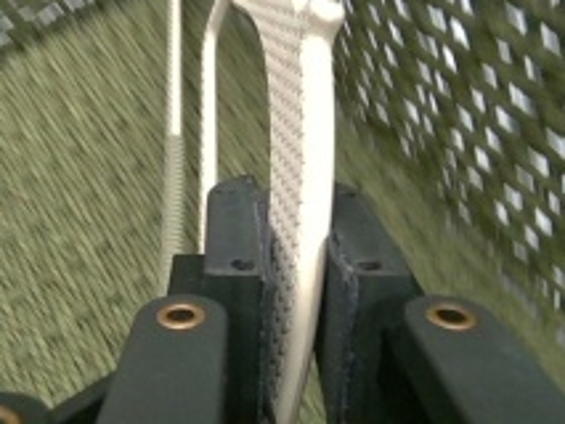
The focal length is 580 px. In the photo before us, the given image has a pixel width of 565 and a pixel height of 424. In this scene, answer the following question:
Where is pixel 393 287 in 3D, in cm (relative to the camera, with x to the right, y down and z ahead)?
(1.4, 1.0, 7.7)

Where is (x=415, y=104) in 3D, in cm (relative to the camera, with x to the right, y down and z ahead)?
(4.8, -4.0, 21.7)

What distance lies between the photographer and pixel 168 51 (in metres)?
0.283

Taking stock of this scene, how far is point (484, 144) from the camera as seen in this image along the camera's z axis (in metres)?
0.198

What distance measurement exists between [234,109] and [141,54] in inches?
2.48

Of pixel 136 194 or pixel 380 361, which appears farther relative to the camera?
pixel 136 194

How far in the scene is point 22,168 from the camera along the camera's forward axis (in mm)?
252

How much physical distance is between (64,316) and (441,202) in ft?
0.510

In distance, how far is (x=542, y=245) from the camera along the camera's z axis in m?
0.204

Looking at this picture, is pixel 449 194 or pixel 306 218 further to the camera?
pixel 449 194

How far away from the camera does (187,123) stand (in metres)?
0.262

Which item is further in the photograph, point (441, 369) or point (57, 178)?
point (57, 178)

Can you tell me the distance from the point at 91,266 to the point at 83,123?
75 millimetres

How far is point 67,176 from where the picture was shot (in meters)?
0.249

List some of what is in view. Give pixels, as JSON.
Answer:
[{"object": "cream hanger", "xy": [295, 141]}]

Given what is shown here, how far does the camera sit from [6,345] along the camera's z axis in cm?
21.2

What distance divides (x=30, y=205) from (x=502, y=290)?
0.639 feet

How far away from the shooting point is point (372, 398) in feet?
0.262
